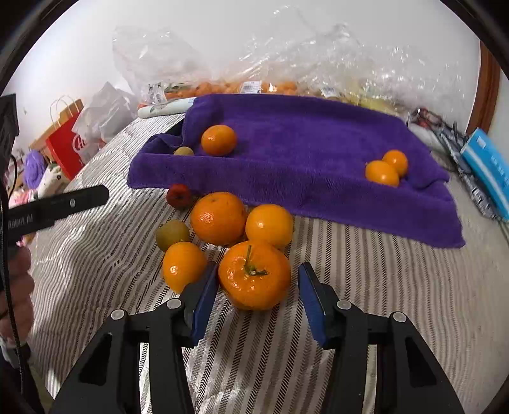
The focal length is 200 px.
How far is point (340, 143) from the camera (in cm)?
22.9
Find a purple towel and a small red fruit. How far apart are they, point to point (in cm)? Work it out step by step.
Purple towel: pixel (302, 150), depth: about 22.1 cm
Small red fruit: pixel (178, 195), depth: about 16.8 cm
Difference across the image: about 13.9 cm
Depth difference = 22.1 - 16.8 = 5.3 cm
Straight-line distance = sqrt(difference across the image^2 + depth difference^2) = sqrt(13.9^2 + 5.3^2) = 14.9 cm
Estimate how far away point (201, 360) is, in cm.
9.5
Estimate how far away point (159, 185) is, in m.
0.200
